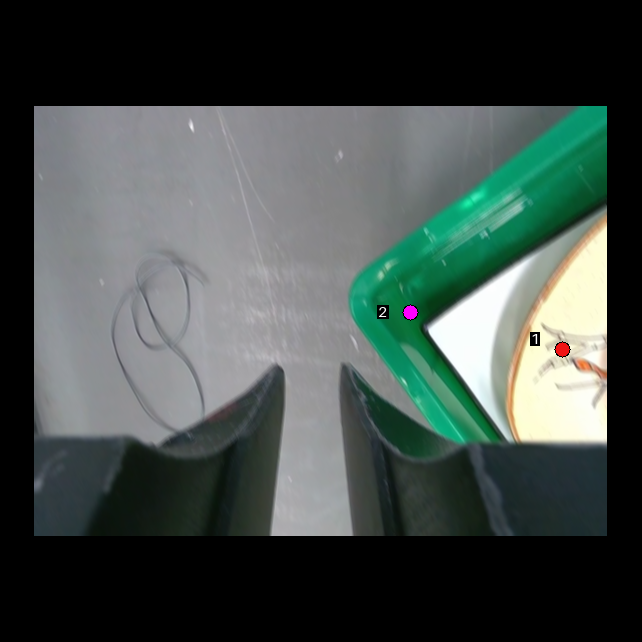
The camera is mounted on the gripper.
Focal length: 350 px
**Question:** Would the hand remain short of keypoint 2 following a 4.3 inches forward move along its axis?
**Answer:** No

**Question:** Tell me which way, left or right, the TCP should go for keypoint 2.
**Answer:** Right

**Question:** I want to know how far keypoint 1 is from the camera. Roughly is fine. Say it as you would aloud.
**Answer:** Seven inches

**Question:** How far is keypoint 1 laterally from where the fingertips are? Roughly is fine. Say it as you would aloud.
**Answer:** Right: five inches

